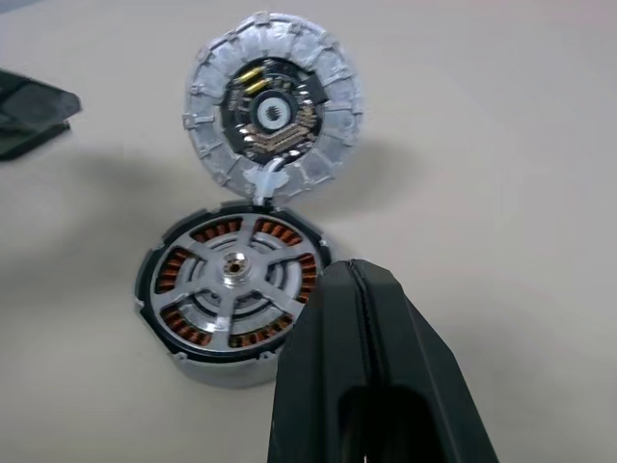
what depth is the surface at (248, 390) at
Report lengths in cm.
Around 17.5 cm.
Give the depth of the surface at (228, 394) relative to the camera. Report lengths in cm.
Around 17.5 cm.
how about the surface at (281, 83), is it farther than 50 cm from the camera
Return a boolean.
False
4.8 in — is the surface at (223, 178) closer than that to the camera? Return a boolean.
False
